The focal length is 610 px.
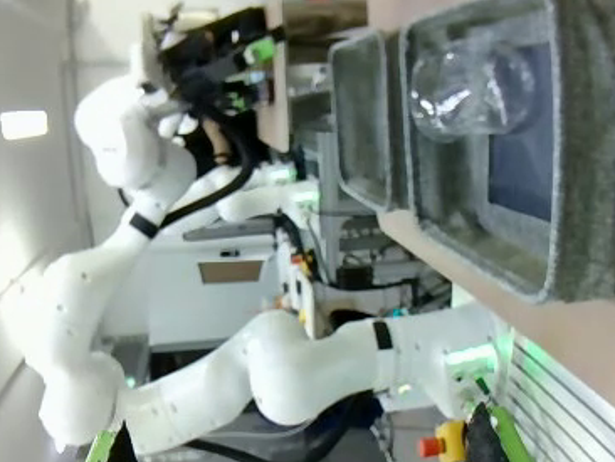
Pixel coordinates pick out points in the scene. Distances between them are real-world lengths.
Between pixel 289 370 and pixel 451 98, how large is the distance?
1.519 feet

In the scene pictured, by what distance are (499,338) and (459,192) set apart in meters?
0.369

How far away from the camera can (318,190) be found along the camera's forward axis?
229.6 cm

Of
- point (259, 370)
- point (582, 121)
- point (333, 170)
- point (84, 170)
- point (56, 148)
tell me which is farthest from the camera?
point (84, 170)

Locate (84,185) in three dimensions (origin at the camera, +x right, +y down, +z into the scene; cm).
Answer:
(-225.7, -48.2, 598.0)

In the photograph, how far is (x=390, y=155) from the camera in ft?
2.311

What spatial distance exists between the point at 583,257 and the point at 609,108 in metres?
0.100

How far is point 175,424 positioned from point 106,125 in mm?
472

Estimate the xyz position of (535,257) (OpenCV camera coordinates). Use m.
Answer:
(0.204, 0.022, 0.525)

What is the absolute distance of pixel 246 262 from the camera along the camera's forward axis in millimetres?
3378

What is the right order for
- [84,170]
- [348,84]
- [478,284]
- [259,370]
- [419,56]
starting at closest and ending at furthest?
[419,56] < [478,284] < [259,370] < [348,84] < [84,170]

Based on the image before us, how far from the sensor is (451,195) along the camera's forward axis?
0.646 meters

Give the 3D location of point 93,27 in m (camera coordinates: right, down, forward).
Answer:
(-2.175, -2.119, 5.844)

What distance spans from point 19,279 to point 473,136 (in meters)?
4.052

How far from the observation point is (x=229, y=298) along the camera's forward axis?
5.882m

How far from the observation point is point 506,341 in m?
0.898

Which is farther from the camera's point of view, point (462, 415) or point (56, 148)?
point (56, 148)

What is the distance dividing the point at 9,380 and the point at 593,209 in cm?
392.5

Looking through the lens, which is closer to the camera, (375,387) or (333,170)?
(375,387)

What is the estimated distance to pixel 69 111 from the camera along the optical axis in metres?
5.676

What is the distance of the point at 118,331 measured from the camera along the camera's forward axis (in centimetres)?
619.5

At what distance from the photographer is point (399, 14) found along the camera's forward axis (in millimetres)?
872

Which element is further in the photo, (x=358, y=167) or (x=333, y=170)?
(x=333, y=170)
